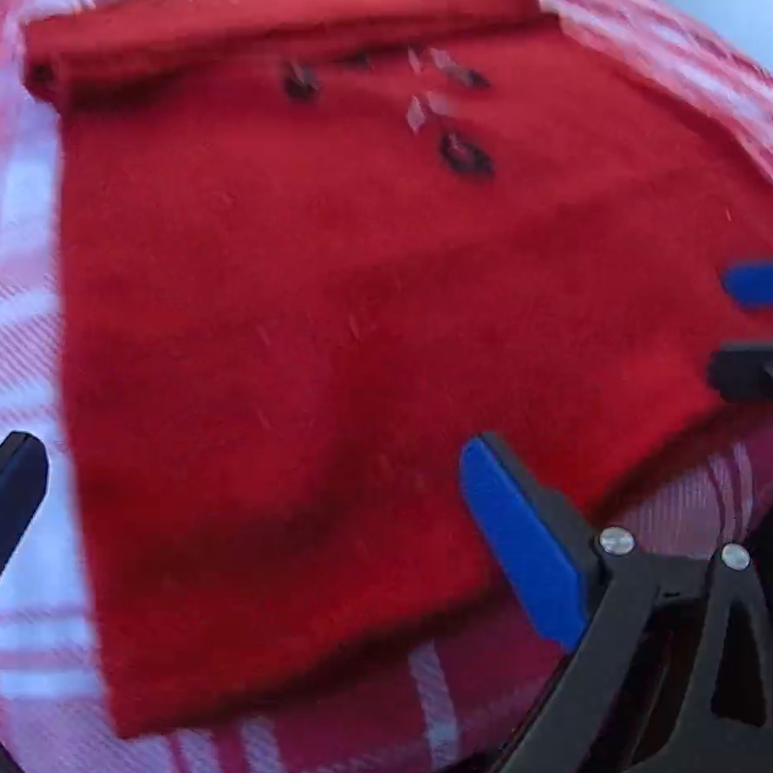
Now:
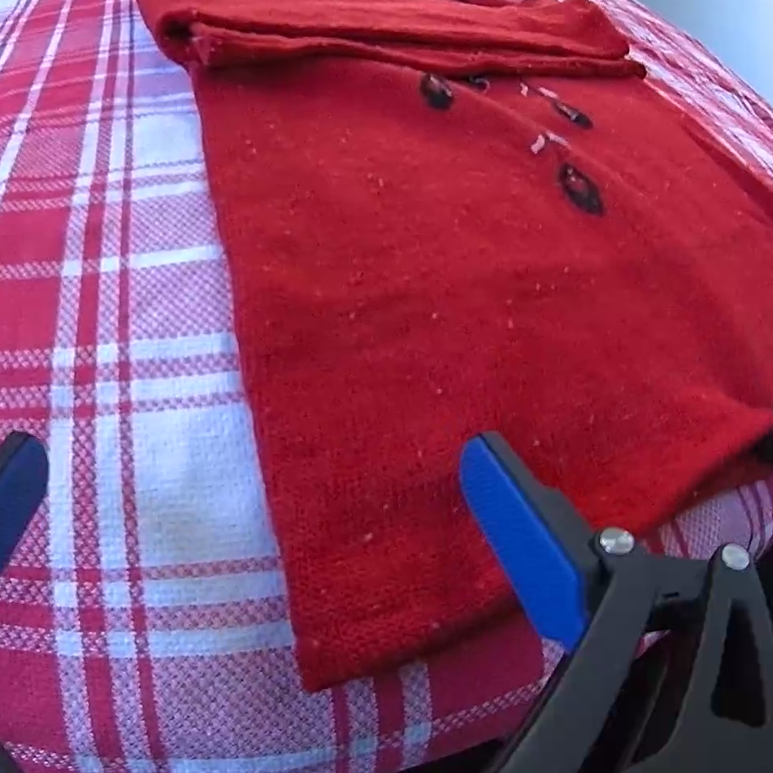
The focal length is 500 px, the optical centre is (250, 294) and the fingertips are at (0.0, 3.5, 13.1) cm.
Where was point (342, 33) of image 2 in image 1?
[209, 45]
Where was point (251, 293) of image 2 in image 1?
[79, 339]
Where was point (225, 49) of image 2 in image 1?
[86, 85]
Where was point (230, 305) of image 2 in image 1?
[62, 353]
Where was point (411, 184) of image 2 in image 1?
[264, 191]
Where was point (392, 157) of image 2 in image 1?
[247, 165]
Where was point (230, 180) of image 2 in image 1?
[78, 221]
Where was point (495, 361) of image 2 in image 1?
[341, 374]
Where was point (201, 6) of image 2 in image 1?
[71, 46]
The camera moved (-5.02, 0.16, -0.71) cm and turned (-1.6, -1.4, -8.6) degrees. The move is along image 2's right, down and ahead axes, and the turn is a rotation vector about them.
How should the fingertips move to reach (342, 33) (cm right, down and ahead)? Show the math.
In image 1: (209, 45)
Lens distortion: too large to triangulate
Depth by eye ≈ 26.7 cm
Right of the camera ≈ 5.5 cm
Down from the camera ≈ -15.7 cm
Offset = (right, down, depth) - fingertips = (5.5, -15.7, 26.7) - (0.0, 3.5, 13.1) = (5.5, -19.2, 13.6) cm
Between the fingers? no
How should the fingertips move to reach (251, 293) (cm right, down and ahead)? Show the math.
In image 1: (79, 339)
Lens distortion: small
Corrected for the turn = (79, 339) rotated by (1.6, 1.4, 8.6) degrees = (89, 300)
Parallax in x = 89 - 251 = -162 px
Pixels from centre = 89 - 250 = -161 px
Depth = (focal length · move right - pixels from centre · move ahead) / parallax = (500 · (-5.02) - (-161) · (-0.71)) / (-162) = (-2510 - 114.31) / (-162) = -2624.31 / (-162) = 16.2 cm
Right of the camera = (x - centre x) · depth / focal length = (251 - 250) · 16.2 / 500 = 0.0 cm
Down from the camera = (y - centre y) · depth / focal length = (293 - 294) · 16.2 / 500 = 0.0 cm
Offset = (right, down, depth) - fingertips = (0.0, 0.0, 16.2) - (0.0, 3.5, 13.1) = (0.0, -3.5, 3.1) cm
Between the fingers? no
